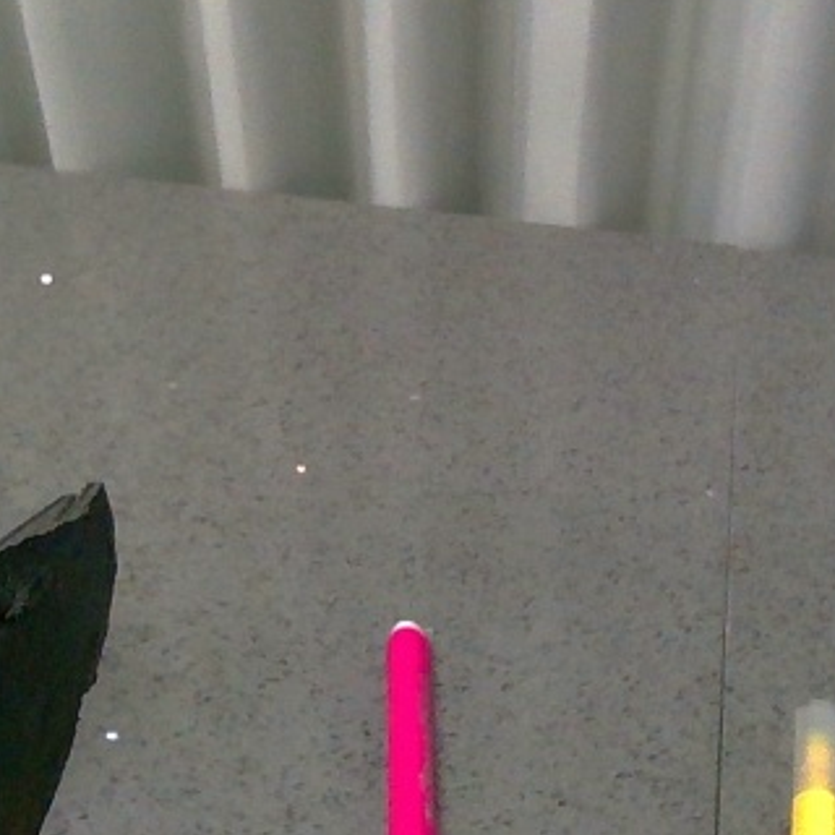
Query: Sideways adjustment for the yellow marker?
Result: 11.8 cm right
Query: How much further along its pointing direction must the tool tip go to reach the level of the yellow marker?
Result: about 15.8 cm
